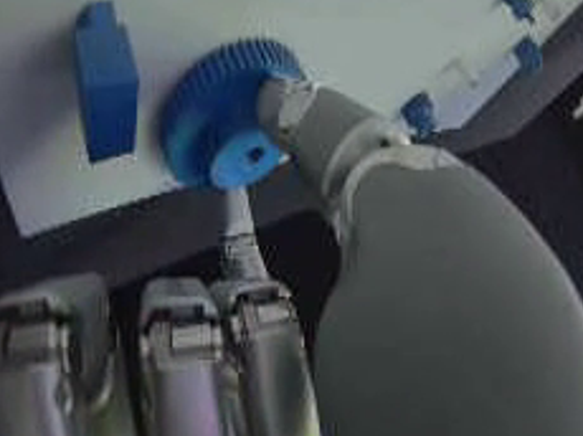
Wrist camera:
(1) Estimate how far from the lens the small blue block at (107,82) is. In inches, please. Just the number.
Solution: 2.3
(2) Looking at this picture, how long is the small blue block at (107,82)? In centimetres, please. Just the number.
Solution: 3.1
